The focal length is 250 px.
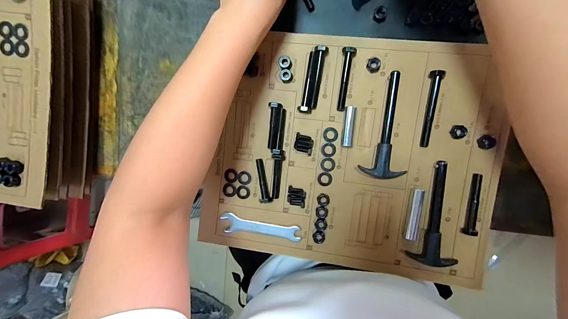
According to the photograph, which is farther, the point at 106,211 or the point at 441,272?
the point at 441,272

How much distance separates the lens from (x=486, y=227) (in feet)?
1.024

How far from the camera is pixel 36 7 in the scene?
0.990 feet

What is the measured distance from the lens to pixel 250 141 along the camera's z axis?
0.347 metres

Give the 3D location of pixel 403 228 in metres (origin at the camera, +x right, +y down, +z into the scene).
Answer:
(0.157, 0.090, 0.327)

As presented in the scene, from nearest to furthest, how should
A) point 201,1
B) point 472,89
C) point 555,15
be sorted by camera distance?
point 555,15
point 472,89
point 201,1

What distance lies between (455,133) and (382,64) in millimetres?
123

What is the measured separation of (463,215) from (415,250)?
73 millimetres

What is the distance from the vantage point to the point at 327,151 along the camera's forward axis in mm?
335

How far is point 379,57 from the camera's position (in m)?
0.312

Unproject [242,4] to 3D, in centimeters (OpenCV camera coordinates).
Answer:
(-4.2, -15.7, 25.2)

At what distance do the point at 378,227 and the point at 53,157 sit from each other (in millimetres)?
436

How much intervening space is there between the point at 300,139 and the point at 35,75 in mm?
342

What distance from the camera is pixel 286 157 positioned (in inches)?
13.51

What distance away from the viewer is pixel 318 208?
13.43 inches

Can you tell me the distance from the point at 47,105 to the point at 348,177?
395mm

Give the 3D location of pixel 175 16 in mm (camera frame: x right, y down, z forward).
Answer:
(-157, -208, 362)

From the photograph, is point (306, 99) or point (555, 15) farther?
point (306, 99)

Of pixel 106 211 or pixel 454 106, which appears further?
pixel 454 106

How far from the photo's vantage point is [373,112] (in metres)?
0.322

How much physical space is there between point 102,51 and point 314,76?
0.321 meters

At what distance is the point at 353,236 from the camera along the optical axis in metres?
0.338

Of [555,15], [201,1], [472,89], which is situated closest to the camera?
[555,15]
